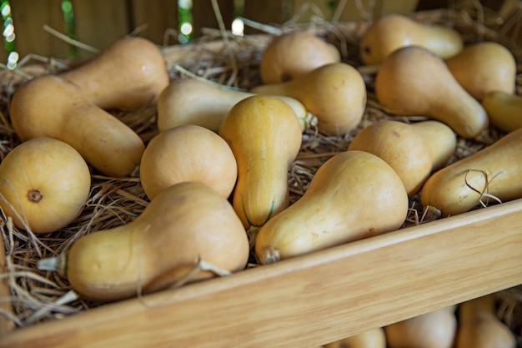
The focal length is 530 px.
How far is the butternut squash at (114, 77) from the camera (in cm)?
94.0
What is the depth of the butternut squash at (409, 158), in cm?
78.0
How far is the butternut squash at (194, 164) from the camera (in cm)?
67.3
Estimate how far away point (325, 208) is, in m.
0.655
